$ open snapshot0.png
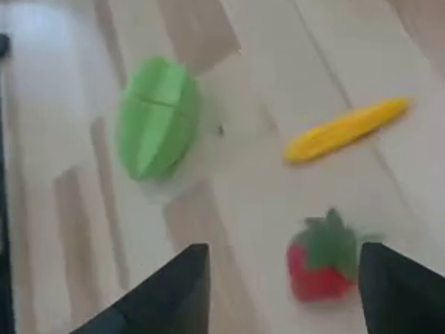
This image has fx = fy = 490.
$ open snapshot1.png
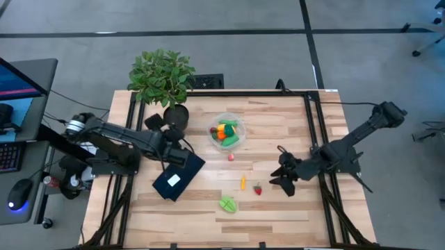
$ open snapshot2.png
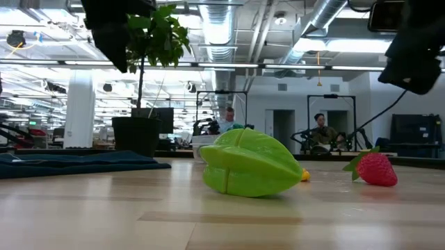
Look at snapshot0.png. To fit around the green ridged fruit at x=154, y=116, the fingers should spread 5.0 centimeters.
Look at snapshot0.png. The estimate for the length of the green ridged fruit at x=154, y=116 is 7.7 centimeters.
